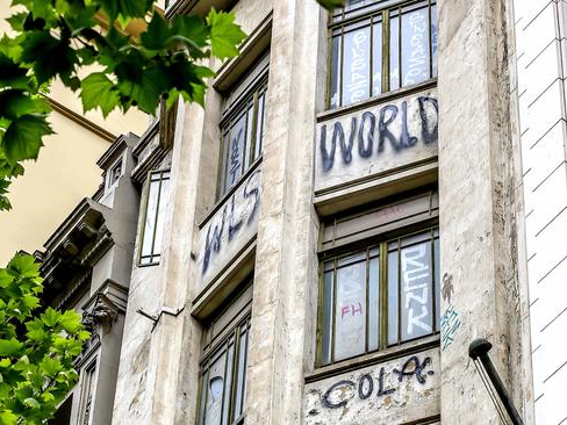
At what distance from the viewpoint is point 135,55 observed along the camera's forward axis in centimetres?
848

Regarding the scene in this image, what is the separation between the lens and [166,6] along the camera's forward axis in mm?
26463

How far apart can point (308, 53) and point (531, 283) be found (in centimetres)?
639

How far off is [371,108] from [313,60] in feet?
5.16

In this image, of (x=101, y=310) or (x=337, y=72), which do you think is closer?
(x=337, y=72)

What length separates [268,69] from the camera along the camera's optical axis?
21.3 m

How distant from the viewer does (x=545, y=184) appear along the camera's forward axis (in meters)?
15.4

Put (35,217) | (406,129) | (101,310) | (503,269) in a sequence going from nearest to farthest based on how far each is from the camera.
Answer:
(503,269), (406,129), (101,310), (35,217)

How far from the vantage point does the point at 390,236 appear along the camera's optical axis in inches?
710

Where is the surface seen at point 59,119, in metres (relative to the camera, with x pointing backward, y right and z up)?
(-32.43, -4.49, 1.88)

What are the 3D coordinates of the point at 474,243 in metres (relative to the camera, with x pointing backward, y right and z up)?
(-16.08, 1.91, -0.31)

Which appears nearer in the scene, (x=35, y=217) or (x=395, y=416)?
(x=395, y=416)

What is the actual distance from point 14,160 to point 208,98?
14816mm

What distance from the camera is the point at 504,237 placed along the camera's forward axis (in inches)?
624

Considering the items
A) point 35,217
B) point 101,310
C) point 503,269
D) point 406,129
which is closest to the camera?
point 503,269

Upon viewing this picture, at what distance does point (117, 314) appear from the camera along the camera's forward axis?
24716 millimetres

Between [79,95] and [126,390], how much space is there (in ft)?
45.9

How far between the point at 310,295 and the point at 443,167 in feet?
7.08

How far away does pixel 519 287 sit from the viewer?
1526cm

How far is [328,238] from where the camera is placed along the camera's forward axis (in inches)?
733

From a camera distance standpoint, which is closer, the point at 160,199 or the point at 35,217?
the point at 160,199

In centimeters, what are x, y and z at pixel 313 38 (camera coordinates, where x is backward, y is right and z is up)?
(-2055, 38, 221)

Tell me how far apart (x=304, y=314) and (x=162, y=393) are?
10.3ft
